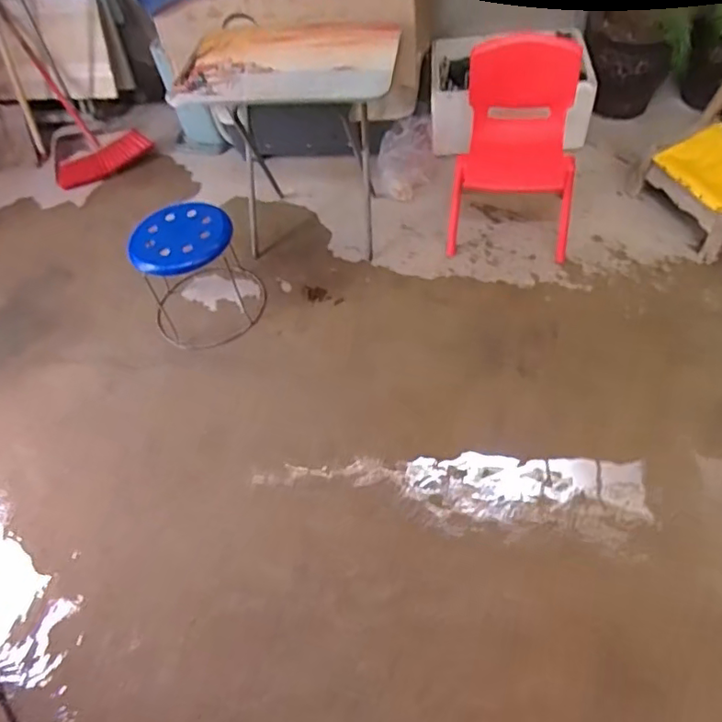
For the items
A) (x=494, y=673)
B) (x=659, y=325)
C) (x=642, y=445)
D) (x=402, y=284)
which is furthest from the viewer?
(x=402, y=284)

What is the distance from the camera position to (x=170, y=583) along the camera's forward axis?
4.122 feet

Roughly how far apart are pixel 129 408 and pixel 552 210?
1371 millimetres

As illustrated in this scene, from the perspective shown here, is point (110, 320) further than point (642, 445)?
Yes

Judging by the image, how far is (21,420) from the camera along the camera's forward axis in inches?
59.07

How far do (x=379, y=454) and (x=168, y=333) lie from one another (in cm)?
71.1

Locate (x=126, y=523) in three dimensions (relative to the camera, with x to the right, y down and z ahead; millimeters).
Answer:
(-545, 377, 1339)

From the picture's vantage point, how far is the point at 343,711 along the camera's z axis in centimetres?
113.2

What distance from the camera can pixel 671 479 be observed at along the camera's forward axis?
4.329 ft

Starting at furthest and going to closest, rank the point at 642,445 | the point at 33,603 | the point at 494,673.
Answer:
the point at 642,445 > the point at 33,603 > the point at 494,673

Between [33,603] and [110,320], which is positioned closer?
[33,603]

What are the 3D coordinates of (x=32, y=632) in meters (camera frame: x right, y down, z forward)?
(-0.692, 0.572, 1.214)

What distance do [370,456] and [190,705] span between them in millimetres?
634

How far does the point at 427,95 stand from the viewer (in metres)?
2.036

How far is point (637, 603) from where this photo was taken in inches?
43.45

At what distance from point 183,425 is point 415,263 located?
840mm

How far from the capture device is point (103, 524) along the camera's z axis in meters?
1.343

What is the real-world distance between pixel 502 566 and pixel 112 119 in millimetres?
2287

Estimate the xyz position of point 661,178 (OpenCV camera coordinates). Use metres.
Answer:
(0.913, -0.553, 1.748)

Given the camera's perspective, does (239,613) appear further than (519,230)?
No

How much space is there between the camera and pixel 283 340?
164.2cm

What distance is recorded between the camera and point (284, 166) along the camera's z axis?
2.292 metres

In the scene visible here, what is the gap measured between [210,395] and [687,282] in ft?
4.482
